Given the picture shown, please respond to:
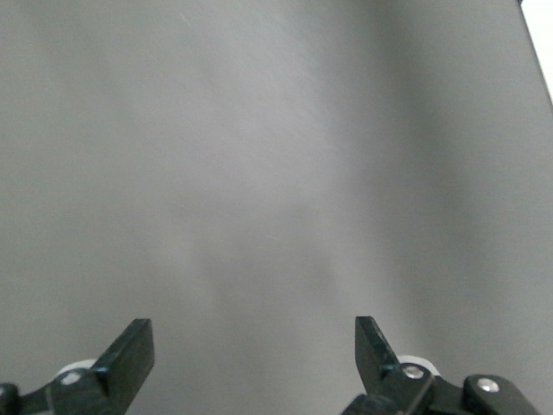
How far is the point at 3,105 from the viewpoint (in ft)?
1.178

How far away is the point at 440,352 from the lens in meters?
0.368

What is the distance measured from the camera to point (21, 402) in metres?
0.101

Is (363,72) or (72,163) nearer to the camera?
(363,72)

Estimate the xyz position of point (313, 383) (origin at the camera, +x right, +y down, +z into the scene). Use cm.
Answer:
(4.1, 19.5, 38.2)

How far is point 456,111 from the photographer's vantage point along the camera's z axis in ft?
1.095

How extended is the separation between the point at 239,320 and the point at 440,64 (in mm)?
328

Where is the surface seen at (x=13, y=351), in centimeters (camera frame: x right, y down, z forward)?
(-30.4, 16.7, 39.9)

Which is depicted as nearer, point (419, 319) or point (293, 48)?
point (293, 48)

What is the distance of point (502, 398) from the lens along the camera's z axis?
9.1 centimetres

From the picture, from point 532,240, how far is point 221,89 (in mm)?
347

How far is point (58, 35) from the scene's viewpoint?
346 mm

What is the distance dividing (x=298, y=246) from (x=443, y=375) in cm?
21.3

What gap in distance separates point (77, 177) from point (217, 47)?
0.198 metres

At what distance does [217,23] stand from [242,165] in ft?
0.454

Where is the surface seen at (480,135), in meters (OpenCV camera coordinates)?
(0.199, -0.070, 0.336)

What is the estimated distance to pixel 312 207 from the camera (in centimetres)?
35.5

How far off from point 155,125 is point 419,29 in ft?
0.897

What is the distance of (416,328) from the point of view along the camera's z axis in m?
0.366

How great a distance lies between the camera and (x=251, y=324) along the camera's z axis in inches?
14.84

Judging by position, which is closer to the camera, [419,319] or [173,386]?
[419,319]
